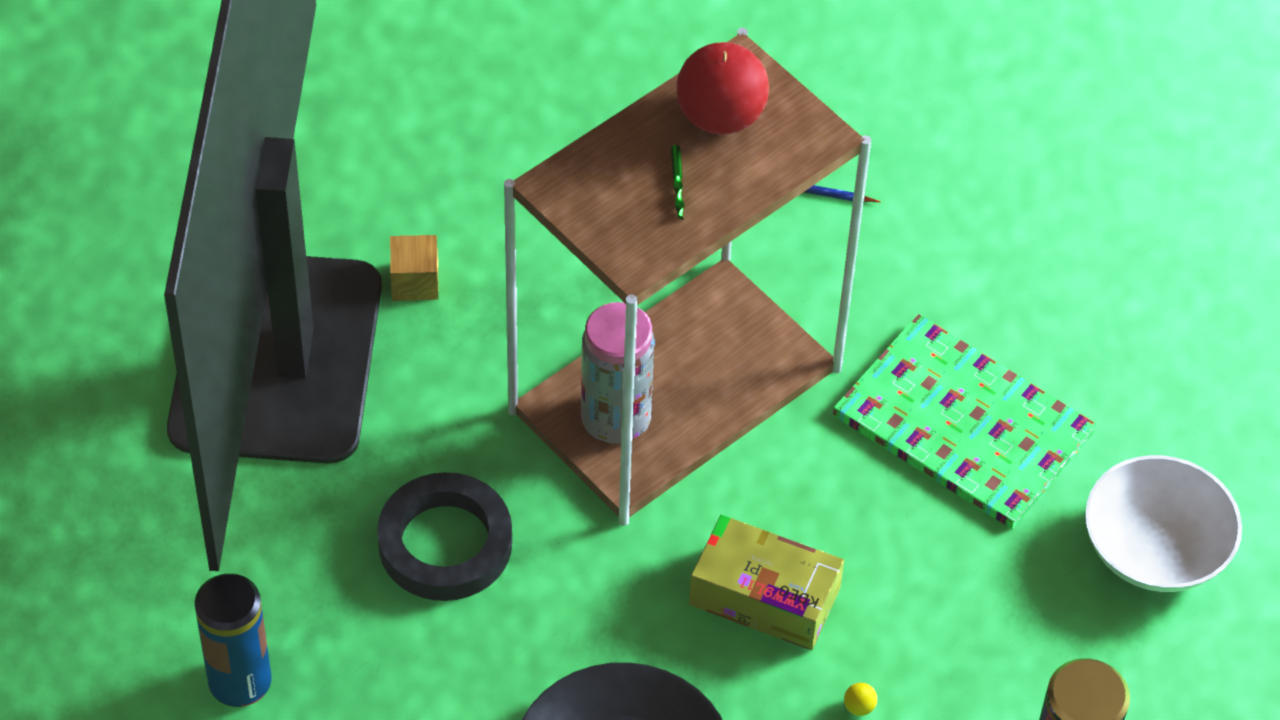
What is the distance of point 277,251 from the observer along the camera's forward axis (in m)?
2.708

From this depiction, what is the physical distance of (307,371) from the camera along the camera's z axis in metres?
2.864

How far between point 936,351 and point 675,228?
0.413m

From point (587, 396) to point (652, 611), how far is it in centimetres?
19.5

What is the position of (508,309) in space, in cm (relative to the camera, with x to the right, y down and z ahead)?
(-11.1, -4.3, 272.5)

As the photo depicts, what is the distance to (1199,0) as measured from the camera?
3157 mm

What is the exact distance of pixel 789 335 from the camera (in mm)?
2894

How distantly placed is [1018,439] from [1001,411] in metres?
0.032

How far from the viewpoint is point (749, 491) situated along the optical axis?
9.231ft

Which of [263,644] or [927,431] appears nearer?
[263,644]

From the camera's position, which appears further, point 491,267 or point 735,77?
point 491,267

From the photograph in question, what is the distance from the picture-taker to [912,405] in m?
2.855

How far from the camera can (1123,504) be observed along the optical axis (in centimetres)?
280.1

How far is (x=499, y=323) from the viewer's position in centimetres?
291.2

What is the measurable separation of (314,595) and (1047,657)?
24.61 inches

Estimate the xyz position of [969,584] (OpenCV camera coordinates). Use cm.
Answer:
(28.3, 19.3, 276.4)

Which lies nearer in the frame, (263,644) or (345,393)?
(263,644)
